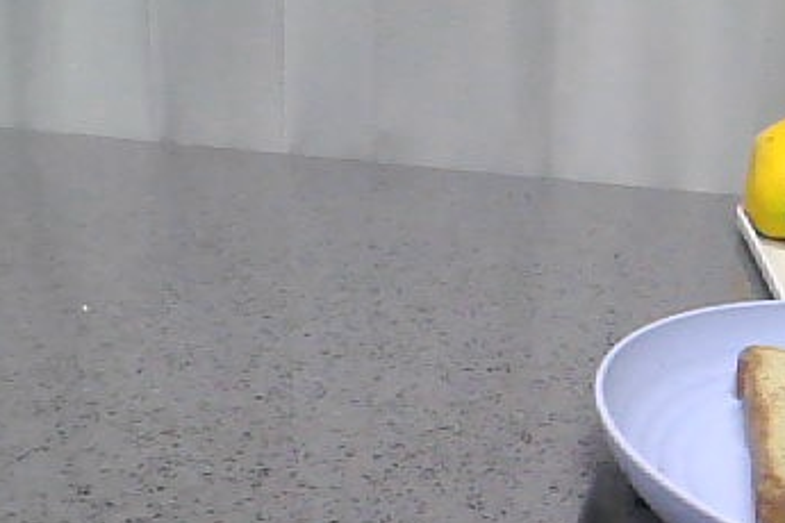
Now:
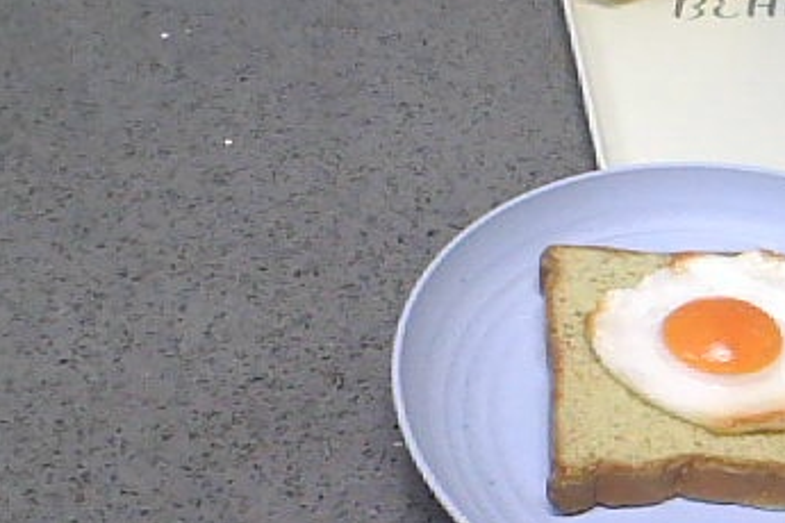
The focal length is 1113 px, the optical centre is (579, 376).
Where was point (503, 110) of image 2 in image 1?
[692, 297]
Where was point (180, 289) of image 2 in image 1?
[377, 367]
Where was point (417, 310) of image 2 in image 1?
[619, 362]
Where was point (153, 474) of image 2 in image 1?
[333, 477]
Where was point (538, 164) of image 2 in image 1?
hidden
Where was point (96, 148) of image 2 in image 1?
[312, 283]
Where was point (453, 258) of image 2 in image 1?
[655, 338]
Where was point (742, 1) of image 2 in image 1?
out of view
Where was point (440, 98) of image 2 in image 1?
[631, 285]
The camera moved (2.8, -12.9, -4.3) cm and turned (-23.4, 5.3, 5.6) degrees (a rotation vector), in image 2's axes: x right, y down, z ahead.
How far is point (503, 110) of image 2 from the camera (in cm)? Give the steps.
In image 1: (692, 297)
Lens distortion: small
Corrected for the turn = (692, 297) rotated by (23.4, -5.3, -5.6) degrees = (561, -207)
Shift in y = -207 - 110 = -317 px
Pixels from centre = -207 - 376 = -583 px
Depth = (focal length × move down - pixels from centre × move ahead) / shift = (1113 × (-12.9) - (-583) × (-4.3)) / (-317) = (-14357.7 - 2506.9) / (-317) = -16864.6 / (-317) = 53.2 cm
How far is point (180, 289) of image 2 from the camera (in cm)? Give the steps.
In image 1: (377, 367)
Lens distortion: small
Corrected for the turn = (377, 367) rotated by (23.4, -5.3, -5.6) degrees = (220, -93)
Shift in y = -93 - 289 = -382 px
Pixels from centre = -93 - 376 = -469 px
Depth = (focal length × move down - pixels from centre × move ahead) / shift = (1113 × (-12.9) - (-469) × (-4.3)) / (-382) = (-14357.7 - 2016.7) / (-382) = -16374.4 / (-382) = 42.9 cm
